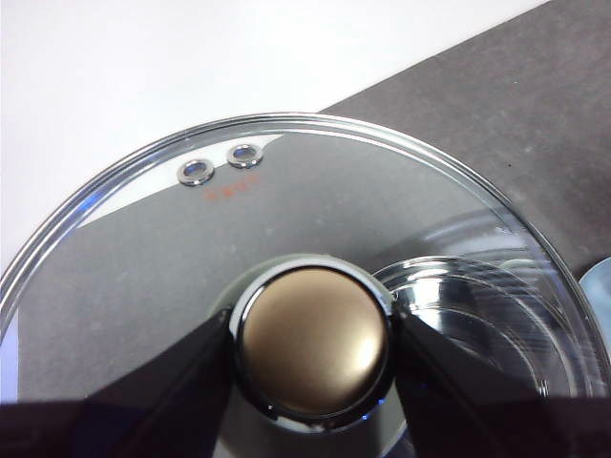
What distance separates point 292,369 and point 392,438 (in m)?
0.038

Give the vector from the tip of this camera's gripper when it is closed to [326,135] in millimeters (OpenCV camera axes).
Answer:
(7, -73, 78)

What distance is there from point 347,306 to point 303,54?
686mm

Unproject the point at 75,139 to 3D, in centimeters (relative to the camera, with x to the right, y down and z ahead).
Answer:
(-37.4, -14.2, 68.9)

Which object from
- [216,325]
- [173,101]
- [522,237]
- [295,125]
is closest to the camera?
[216,325]

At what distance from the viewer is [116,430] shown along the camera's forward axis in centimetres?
6.8

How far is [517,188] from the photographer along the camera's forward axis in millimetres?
635

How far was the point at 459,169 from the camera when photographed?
0.198 m

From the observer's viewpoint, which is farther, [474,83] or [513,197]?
[474,83]

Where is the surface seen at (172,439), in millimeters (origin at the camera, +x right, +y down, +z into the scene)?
(-28, 42, 88)

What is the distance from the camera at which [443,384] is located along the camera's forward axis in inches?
3.61

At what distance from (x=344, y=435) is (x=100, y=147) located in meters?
0.720

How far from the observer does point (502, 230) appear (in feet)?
0.615

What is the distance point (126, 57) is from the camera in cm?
62.7

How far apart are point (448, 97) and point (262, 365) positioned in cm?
75.0

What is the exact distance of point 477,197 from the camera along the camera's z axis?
19.4 centimetres

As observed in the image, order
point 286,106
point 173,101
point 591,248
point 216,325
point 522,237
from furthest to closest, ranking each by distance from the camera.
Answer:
point 286,106, point 173,101, point 591,248, point 522,237, point 216,325

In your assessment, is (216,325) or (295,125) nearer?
(216,325)

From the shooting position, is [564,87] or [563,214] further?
[564,87]

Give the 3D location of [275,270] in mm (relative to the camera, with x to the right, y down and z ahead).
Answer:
(-10, 11, 117)

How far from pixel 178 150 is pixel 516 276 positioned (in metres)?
0.160

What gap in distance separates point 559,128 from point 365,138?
0.594 metres

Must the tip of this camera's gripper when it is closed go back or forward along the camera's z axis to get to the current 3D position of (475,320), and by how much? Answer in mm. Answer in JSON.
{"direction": "forward", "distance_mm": 49}

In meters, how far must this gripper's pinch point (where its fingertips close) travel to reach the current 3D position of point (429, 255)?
0.083

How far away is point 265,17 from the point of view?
25.76 inches

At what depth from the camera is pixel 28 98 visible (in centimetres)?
61.9

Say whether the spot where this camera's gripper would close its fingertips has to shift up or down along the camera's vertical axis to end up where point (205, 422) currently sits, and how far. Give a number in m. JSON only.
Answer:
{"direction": "down", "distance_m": 0.020}
